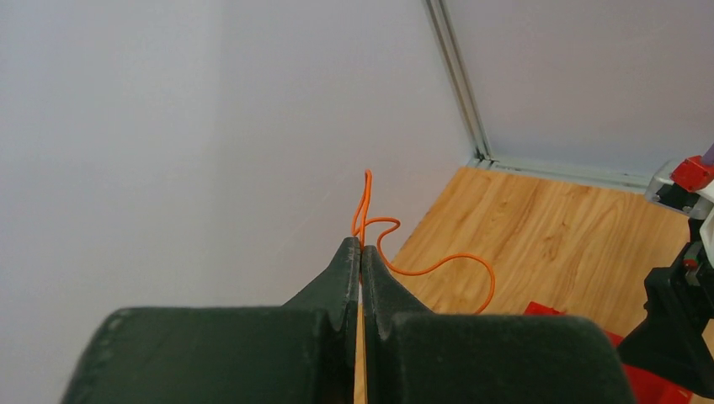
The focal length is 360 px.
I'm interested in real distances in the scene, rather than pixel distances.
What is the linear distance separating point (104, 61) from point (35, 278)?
242 mm

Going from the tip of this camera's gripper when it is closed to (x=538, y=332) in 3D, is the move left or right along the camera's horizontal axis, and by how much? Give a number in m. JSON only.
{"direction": "right", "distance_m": 0.017}

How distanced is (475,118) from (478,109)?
2.3 centimetres

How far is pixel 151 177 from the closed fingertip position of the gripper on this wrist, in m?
0.387

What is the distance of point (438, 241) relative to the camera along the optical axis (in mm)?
753

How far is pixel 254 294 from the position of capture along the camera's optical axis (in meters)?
0.567

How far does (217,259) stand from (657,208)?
0.699 meters

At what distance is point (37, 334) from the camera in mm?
394

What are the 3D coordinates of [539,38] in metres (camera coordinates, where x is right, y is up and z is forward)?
(0.304, 0.289, 0.622)

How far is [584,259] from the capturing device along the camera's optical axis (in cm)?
58.8

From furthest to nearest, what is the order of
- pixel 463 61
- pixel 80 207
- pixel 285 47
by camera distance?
pixel 463 61, pixel 285 47, pixel 80 207

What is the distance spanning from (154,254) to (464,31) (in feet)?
2.148

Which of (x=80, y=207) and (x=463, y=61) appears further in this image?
(x=463, y=61)

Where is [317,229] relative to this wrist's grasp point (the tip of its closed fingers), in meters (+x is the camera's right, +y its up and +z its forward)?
(-0.079, -0.022, 0.474)

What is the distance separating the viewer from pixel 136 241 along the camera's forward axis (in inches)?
17.33

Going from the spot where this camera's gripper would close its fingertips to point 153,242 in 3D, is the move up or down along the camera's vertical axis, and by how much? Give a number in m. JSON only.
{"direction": "down", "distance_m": 0.028}

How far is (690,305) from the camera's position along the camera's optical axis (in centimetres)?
26.1

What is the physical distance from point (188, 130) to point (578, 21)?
0.601 metres

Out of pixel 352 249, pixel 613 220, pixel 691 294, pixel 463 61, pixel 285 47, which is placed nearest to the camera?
pixel 352 249

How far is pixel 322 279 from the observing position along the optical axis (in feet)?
0.334

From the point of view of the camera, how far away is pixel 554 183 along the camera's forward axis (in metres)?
0.719

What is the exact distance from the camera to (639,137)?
63.8 cm

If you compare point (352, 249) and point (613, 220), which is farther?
point (613, 220)

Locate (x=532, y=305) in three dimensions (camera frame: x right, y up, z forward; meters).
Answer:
(0.253, -0.150, 0.542)

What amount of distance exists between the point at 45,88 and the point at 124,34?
9.4cm

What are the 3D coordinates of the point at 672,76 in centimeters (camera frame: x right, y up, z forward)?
(46.7, 19.6, 54.3)
